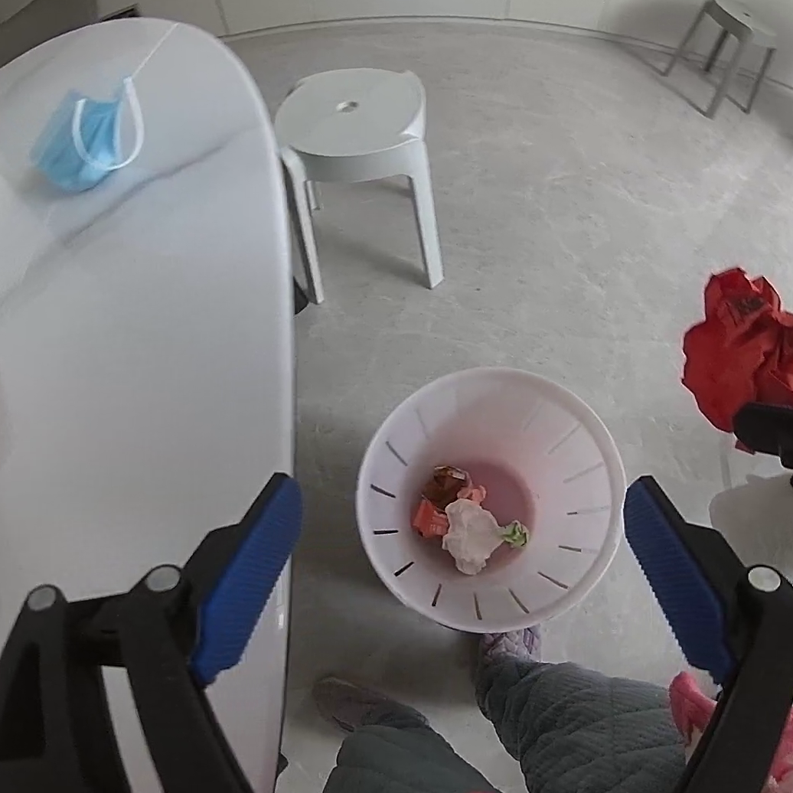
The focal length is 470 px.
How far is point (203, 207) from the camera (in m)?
0.247
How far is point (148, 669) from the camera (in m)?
0.049
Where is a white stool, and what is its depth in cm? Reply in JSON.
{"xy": [345, 126], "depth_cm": 70.3}
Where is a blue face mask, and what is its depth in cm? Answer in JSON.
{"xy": [81, 158], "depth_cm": 21.9}
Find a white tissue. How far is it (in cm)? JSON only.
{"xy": [472, 537], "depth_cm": 60.0}
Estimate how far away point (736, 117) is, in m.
1.471
